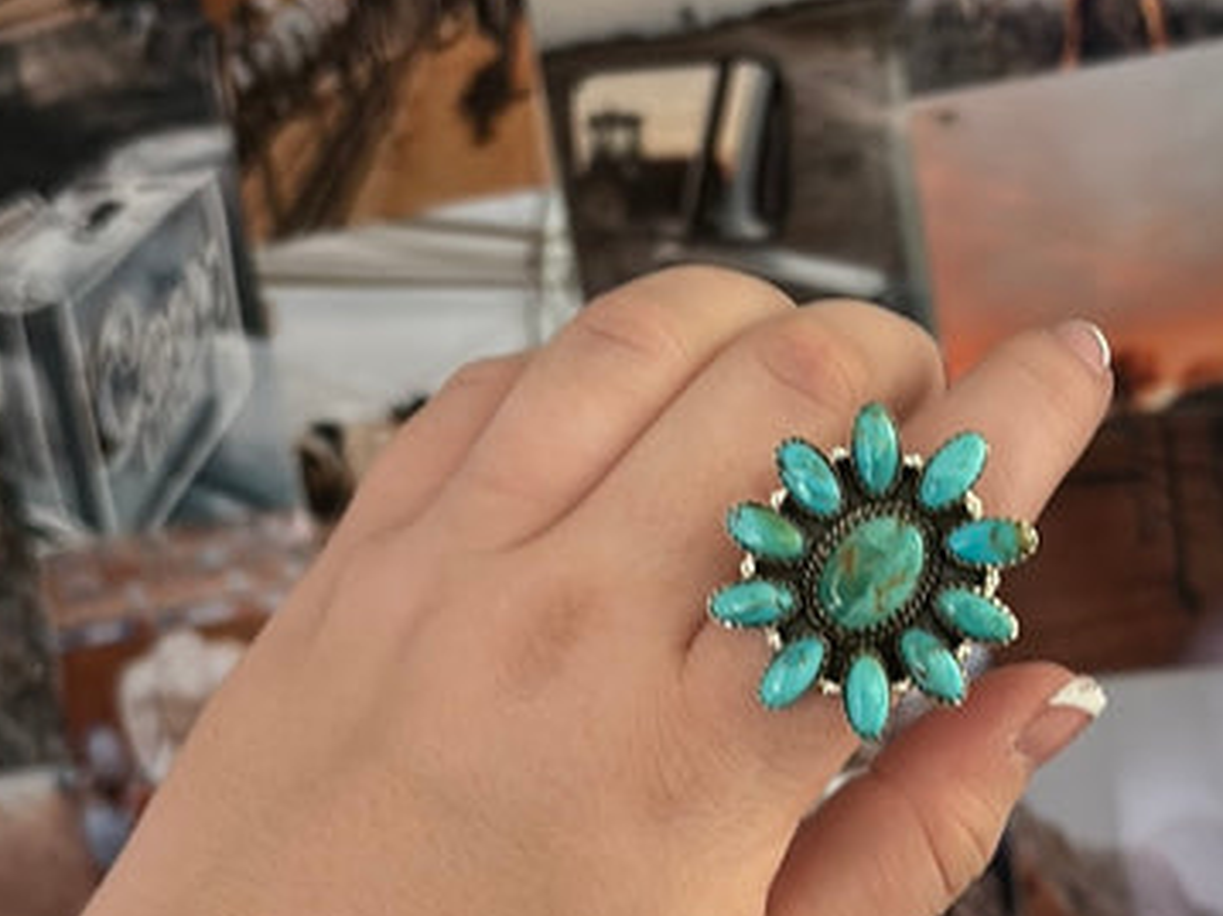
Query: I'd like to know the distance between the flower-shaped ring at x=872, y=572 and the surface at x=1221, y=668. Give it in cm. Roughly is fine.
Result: Approx. 13 cm
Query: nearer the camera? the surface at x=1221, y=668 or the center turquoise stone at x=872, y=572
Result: The center turquoise stone at x=872, y=572
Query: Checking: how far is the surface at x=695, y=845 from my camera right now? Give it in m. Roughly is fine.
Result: Approx. 0.31 m
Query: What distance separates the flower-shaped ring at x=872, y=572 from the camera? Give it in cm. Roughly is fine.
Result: Approx. 30 cm
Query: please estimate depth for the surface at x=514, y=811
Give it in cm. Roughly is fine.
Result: Approx. 31 cm
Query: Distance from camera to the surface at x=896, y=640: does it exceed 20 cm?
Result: Yes
